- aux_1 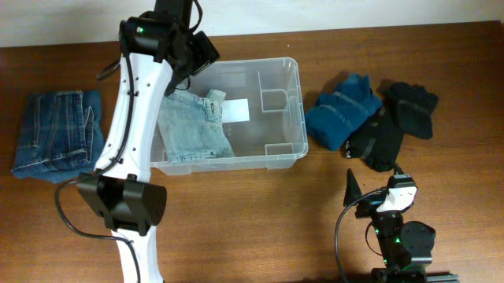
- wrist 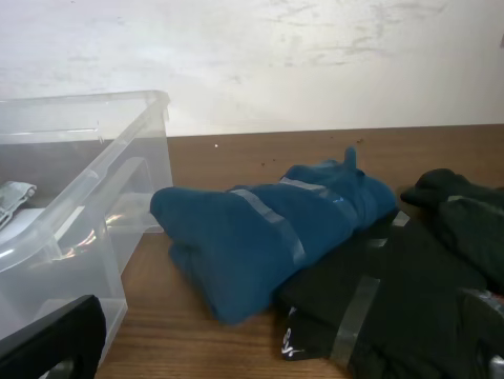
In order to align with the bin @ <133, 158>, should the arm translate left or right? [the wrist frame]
Left.

